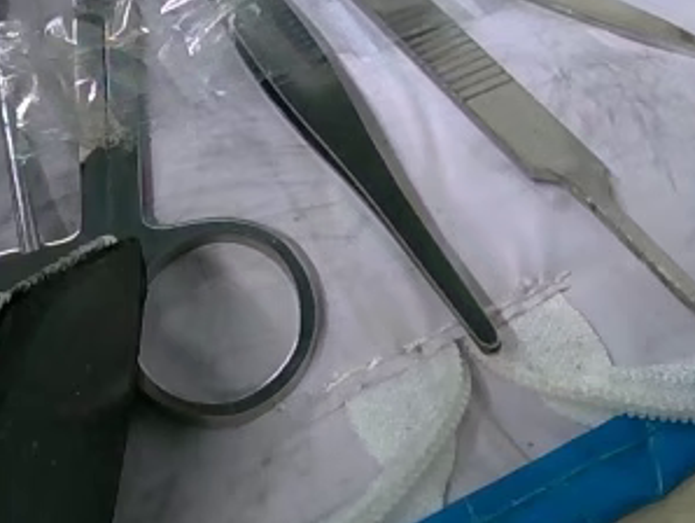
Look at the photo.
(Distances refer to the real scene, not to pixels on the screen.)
**Question:** Compute the norm of the vector from the point at <248, 440> to the point at <166, 372>.
**Answer:** ~1.3 centimetres

**Question:** Tell me the distance from the viewpoint to the point at <248, 440>.
**Answer:** ~9.9 centimetres

**Question:** Which lies at the greater depth: the point at <381, 374> or the point at <75, 10>?
**Answer:** the point at <75, 10>

**Question:** Find the depth of the point at <227, 491>.
**Answer:** ~9.5 centimetres

**Question:** Calculate the distance from the point at <89, 108> to the point at <628, 512>.
**Answer:** ~8.7 centimetres

**Question:** The point at <166, 372> closer than 4.6 centimetres to the lens? Answer yes or no.
**Answer:** no

**Question:** Which one is closer to the lens, the point at <628, 512> or the point at <89, 108>, in this image?
**Answer:** the point at <628, 512>

